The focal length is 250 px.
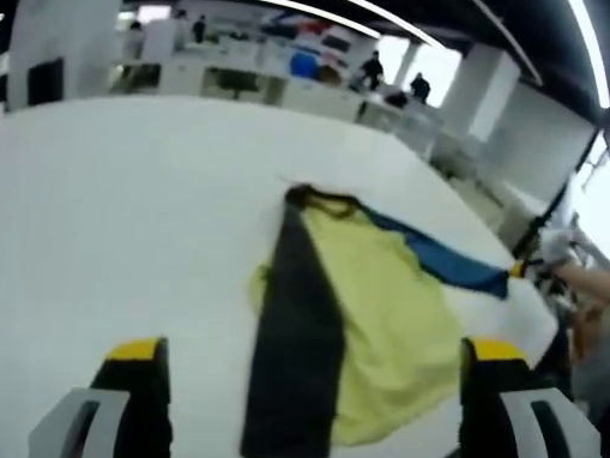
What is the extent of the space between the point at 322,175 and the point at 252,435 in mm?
562

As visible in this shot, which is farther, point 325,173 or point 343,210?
point 325,173

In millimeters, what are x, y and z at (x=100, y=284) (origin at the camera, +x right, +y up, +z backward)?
(-265, -70, -243)

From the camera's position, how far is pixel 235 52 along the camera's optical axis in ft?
5.914

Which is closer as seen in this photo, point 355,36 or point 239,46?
point 239,46

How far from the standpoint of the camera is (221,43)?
14.356ft

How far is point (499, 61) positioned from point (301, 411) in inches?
191.53

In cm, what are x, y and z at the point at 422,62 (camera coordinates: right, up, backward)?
(308.1, 445.5, -520.7)

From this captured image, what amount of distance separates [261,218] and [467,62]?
494.9cm

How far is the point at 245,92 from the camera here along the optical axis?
3.059 metres

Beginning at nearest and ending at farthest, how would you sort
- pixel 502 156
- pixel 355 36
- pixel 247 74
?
pixel 247 74
pixel 502 156
pixel 355 36

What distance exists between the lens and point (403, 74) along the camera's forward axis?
5894 mm

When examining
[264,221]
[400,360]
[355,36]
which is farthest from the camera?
[355,36]

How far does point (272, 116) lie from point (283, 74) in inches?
61.20

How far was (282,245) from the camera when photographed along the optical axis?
14.72 inches

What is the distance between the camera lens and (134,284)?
26.5cm

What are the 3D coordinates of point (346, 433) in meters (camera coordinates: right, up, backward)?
(0.043, -0.216, -0.203)

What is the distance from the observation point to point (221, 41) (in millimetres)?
4310

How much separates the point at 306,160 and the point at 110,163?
0.491m

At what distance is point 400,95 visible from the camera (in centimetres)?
274.2

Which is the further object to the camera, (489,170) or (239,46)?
(489,170)

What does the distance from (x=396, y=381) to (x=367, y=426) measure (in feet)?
0.218

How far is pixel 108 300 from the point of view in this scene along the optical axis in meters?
0.235
